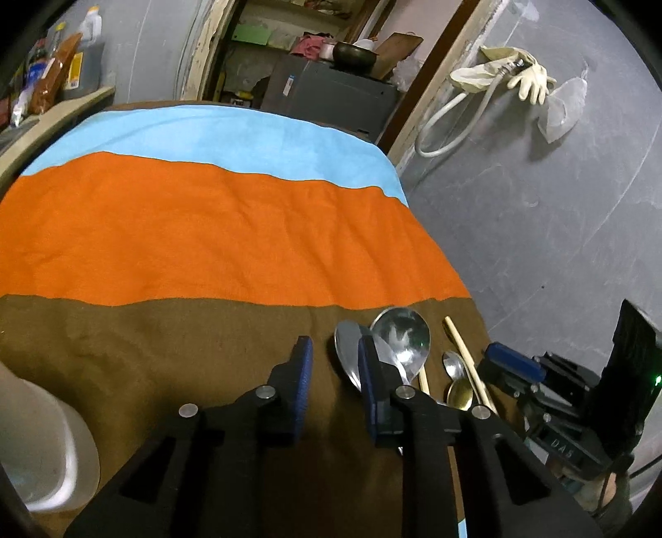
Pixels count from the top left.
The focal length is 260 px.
the spot at pixel (125, 229) range from camera:
0.126 metres
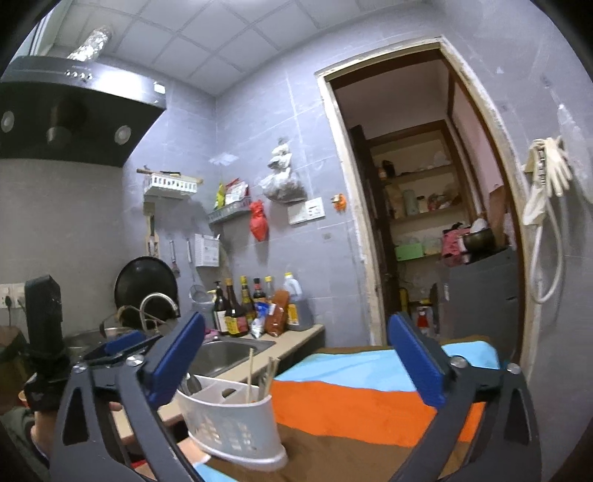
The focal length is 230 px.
the spot at pixel (262, 212) range from camera:
1.097 metres
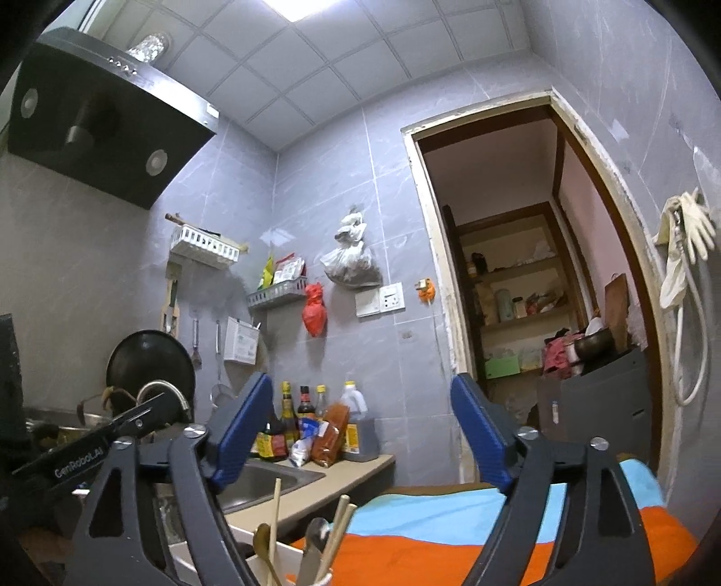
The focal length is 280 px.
the spot at pixel (153, 197) range from camera:
0.692 metres
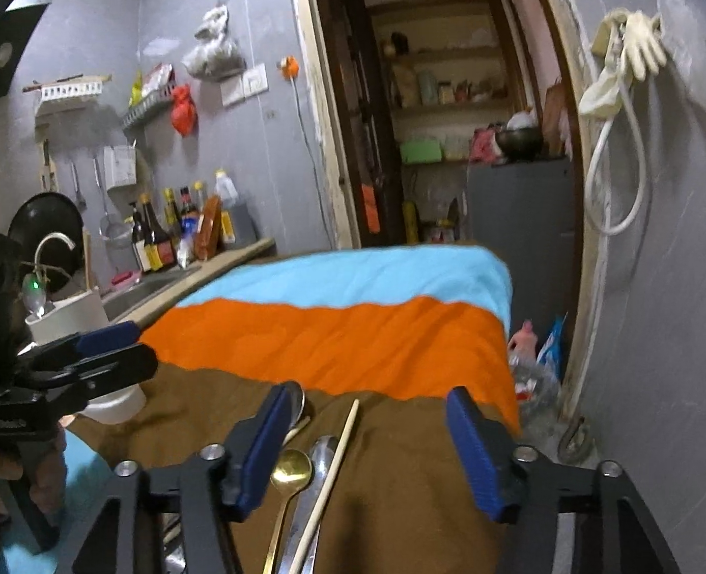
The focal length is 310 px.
the spot at pixel (238, 178) range from camera:
0.915 metres
